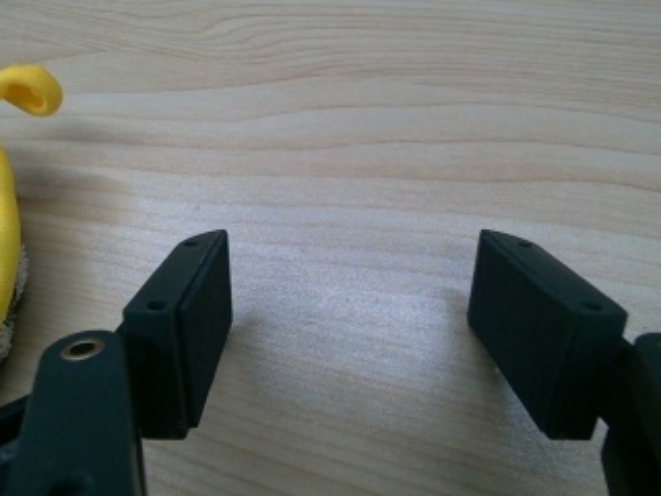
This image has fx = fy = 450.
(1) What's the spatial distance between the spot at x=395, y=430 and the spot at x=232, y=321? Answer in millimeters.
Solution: 47
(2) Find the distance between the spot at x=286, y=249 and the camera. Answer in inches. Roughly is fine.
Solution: 5
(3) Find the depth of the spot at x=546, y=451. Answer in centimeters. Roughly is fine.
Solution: 10
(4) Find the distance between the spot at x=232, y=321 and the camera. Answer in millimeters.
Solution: 114
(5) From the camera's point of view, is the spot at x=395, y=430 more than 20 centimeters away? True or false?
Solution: False
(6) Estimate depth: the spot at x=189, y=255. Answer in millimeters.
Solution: 84
